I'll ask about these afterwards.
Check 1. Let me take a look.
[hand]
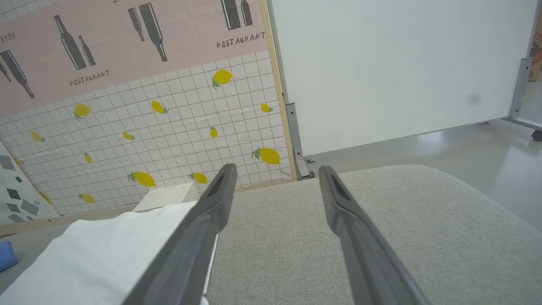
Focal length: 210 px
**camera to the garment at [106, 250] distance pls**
33.6 centimeters

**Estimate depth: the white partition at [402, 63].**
92.3 centimeters

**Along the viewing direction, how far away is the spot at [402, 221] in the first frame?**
28.1 centimeters

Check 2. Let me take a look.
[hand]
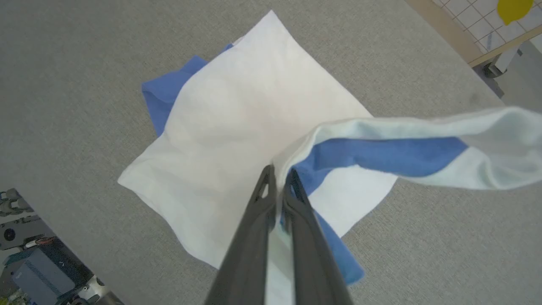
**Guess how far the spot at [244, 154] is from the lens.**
19.6 centimeters

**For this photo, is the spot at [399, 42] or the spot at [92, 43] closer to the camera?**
the spot at [92, 43]

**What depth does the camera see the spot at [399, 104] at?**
22.7 centimeters

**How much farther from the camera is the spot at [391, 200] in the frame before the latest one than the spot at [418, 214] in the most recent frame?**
10.5 centimeters

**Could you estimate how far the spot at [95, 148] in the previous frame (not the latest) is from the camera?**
89.5 centimeters

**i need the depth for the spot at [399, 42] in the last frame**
24.1 centimeters

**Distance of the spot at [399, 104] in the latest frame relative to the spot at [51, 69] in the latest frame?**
35.9 centimeters

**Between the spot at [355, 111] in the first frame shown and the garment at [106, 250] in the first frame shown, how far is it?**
102.8 centimeters

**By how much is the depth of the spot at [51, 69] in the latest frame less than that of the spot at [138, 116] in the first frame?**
64.3 centimeters

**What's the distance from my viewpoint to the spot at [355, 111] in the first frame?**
101.5 centimeters

